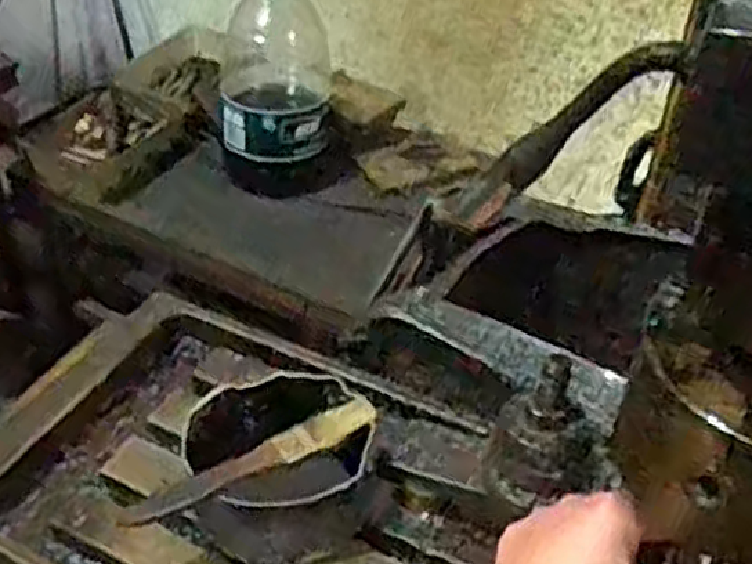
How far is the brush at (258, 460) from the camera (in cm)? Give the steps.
Opposite edges: (128, 525), (373, 406)
Real size across the line of sight ~ 14.9 cm
Size in pixels = sqrt((373 - 128)**2 + (525 - 406)**2) = 272 px
Focal length ~ 970 px
Depth = focal length * real size / size in pixels = 970 * 14.9 / 272 = 53.1 cm
